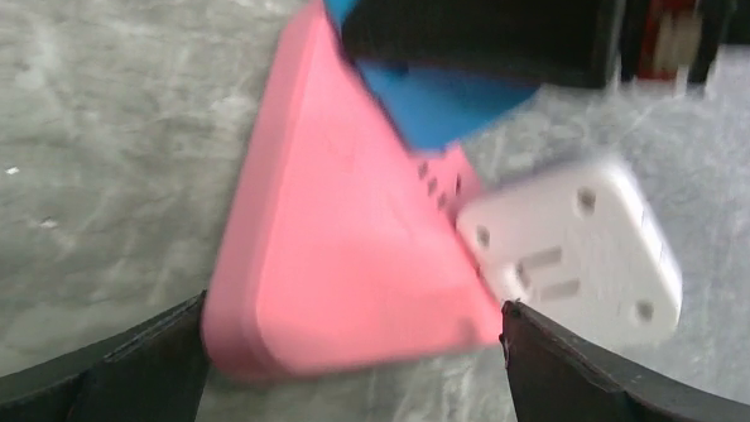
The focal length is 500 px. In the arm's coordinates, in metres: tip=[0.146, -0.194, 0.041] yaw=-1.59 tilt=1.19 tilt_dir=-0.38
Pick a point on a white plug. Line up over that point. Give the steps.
White plug: at (568, 240)
Spot straight below the gripper: (357, 308)
Offset right in the picture ≈ 0.039 m
Offset up in the picture ≈ 0.020 m
Picture right, in the arm's axes = (cos(yaw), sin(yaw)) = (cos(-1.59), sin(-1.59)) = (-0.019, -1.000)
Picture up, in the arm's axes = (-sin(yaw), cos(yaw)) = (1.000, -0.019)
Move = offset right × picture right + offset up × picture up = 0.039 × (-0.019, -1.000) + 0.020 × (1.000, -0.019) = (0.019, -0.039) m
Target = tip + move = (0.146, -0.194) + (0.019, -0.039) = (0.165, -0.233) m
Distance to move = √(0.019² + (-0.039)²) = 0.043 m
Lined up already (within 0.02 m)? 0.043 ≥ 0.02, so no
